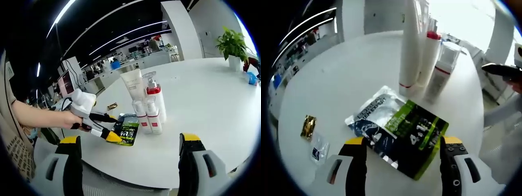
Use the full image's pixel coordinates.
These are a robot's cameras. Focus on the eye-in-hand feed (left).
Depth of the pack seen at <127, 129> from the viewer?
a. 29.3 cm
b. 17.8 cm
a

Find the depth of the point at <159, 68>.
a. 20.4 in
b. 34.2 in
b

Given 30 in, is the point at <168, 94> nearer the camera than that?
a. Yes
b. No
a

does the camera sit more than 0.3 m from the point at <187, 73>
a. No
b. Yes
b

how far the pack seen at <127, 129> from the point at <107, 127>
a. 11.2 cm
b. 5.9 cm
a

